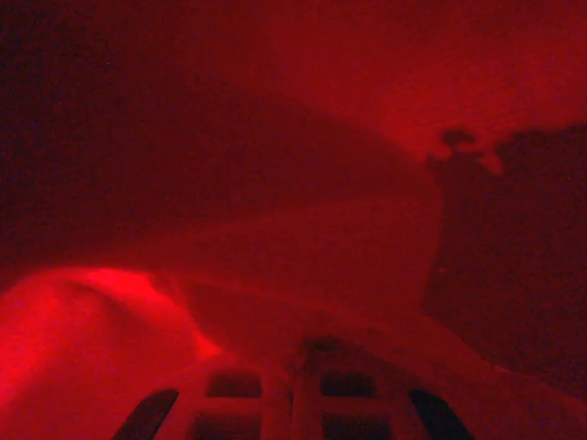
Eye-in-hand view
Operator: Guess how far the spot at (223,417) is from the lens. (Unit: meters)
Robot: 0.060
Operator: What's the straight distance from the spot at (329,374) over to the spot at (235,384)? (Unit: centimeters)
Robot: 1.9
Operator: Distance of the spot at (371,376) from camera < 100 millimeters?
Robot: yes
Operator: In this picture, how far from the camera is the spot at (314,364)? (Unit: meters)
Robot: 0.073
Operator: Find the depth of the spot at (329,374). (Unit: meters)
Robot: 0.072
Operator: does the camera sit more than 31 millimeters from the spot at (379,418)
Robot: yes
